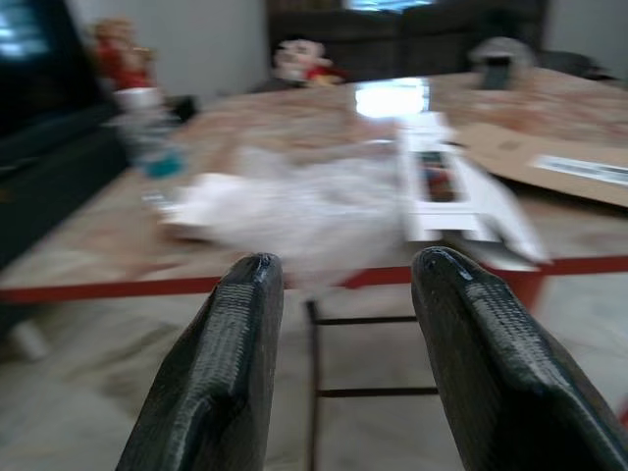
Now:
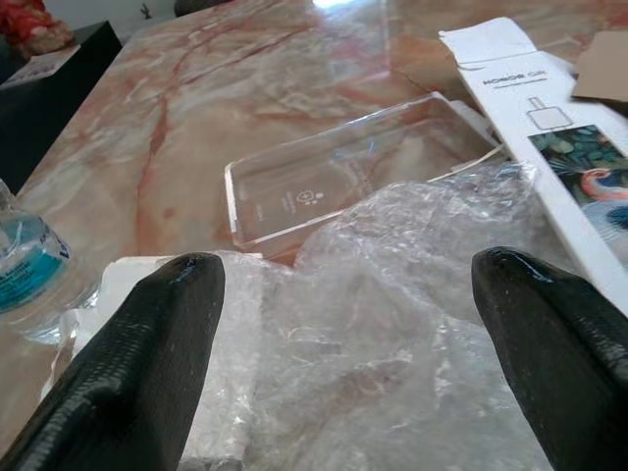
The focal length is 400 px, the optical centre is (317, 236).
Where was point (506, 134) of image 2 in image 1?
[405, 149]
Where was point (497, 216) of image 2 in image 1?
[381, 167]
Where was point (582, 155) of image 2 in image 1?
[432, 158]
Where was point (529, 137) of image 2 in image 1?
[414, 152]
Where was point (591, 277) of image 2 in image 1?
[407, 186]
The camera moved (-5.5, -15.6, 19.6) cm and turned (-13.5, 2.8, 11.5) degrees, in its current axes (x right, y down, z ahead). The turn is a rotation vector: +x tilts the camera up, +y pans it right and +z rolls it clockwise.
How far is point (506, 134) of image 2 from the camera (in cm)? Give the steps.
Same point in image 1: (405, 149)
Lens distortion: small
With the camera's turn undone = (405, 149) rotated by (13.5, -2.8, -11.5) degrees = (361, 29)
Parallax in x = 361 - 506 = -145 px
Pixels from centre = 361 - 317 = 44 px
Depth = (focal length * move right - pixels from centre * move ahead) / parallax = (400 * (-5.5) - 44 * 19.6) / (-145) = (-2200 - 862.4) / (-145) = -3062.4 / (-145) = 21.1 cm
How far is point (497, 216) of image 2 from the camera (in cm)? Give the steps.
Same point in image 1: (381, 167)
Lens distortion: small
With the camera's turn undone = (381, 167) rotated by (13.5, -2.8, -11.5) degrees = (339, 55)
Parallax in y = 55 - 216 = -161 px
Pixels from centre = 55 - 236 = -181 px
Depth = (focal length * move down - pixels from centre * move ahead) / parallax = (400 * (-15.6) - (-181) * 19.6) / (-161) = (-6240 - (-3547.6)) / (-161) = -2692.4 / (-161) = 16.7 cm
